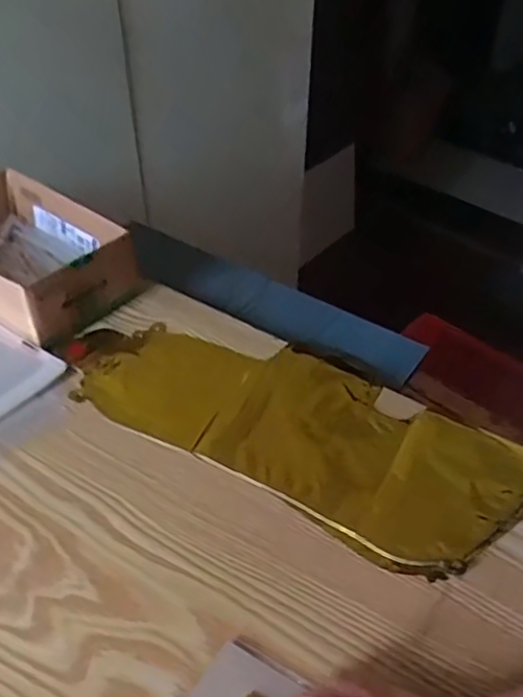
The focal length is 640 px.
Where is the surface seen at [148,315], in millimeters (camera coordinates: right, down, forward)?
(-110, -30, 662)

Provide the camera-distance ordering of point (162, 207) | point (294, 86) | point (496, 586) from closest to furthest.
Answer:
point (496, 586)
point (294, 86)
point (162, 207)

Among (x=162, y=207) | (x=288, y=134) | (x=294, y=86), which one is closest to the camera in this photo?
(x=294, y=86)

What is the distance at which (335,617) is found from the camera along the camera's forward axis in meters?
0.415

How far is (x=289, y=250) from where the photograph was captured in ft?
6.627

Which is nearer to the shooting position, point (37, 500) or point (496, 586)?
point (496, 586)

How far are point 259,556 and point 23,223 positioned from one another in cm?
47.1

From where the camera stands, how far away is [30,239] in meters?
0.723

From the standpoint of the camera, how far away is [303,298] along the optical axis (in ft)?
2.393

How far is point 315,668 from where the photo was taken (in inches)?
15.19

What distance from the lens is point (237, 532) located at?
467 mm

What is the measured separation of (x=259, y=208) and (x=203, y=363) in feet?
4.453

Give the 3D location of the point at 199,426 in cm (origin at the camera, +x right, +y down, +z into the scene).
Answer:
(-5.2, 6.8, 54.8)

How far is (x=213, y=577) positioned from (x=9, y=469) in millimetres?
188

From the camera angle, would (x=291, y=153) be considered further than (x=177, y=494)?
Yes

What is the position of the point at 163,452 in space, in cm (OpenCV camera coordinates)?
(-7.9, 8.6, 52.4)

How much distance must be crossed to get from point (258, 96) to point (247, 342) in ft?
3.607

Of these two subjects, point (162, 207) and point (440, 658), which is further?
point (162, 207)

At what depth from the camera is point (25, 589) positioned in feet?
1.415

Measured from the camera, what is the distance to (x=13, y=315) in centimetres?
59.8

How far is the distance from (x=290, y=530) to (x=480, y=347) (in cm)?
72.3

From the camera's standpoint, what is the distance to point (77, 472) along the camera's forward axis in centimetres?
50.9

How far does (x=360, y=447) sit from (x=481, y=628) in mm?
179
